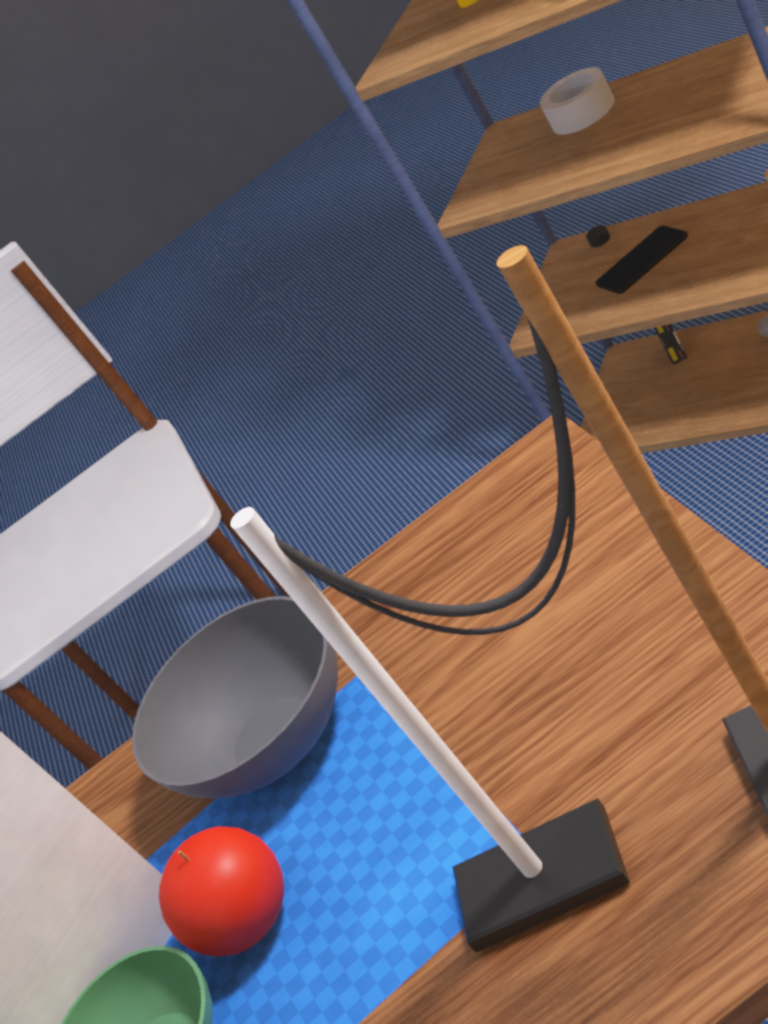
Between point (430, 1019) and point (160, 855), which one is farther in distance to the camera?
point (160, 855)

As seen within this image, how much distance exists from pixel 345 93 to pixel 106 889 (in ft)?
4.419

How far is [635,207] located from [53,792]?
7.658 feet

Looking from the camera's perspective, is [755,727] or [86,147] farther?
[86,147]

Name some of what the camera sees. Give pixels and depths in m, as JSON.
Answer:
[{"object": "bowl", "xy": [237, 702], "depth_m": 1.057}]

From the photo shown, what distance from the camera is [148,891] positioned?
0.908 m

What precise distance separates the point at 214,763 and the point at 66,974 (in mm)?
207

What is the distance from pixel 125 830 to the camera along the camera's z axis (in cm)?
103.4

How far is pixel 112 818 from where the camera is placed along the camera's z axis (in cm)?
105.3

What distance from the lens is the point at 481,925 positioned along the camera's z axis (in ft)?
2.534

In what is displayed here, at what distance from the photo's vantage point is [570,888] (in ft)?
2.487

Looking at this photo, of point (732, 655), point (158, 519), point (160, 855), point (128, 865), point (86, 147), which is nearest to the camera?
point (732, 655)

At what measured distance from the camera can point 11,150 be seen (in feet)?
13.248

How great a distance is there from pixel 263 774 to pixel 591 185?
1.233m

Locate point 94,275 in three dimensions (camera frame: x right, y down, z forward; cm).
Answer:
(-96.2, -78.6, 429.4)

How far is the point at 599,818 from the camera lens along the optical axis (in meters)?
0.783

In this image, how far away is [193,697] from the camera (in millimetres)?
1054

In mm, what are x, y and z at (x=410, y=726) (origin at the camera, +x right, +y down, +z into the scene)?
(14, 115, 694)
